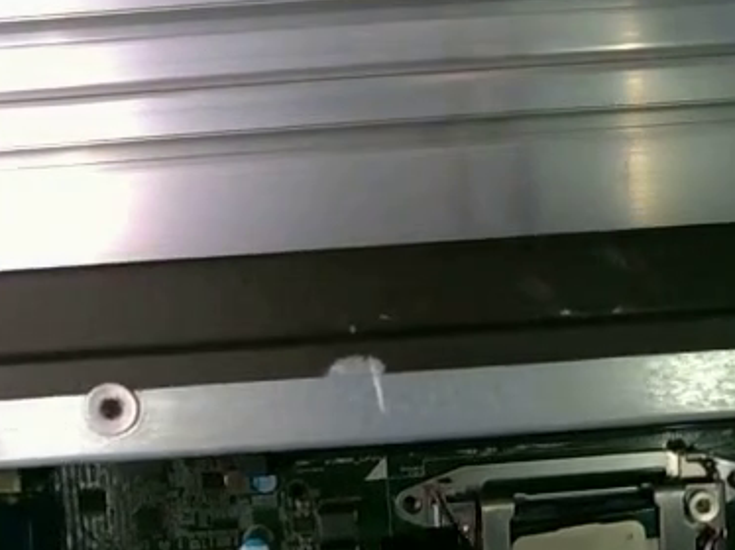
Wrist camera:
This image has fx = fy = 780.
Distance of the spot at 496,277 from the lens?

71mm

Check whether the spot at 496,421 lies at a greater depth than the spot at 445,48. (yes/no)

no

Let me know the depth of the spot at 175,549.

223mm

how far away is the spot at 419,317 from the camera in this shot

72mm

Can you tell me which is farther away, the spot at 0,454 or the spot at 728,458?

the spot at 728,458

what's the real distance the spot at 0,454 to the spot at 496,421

46mm

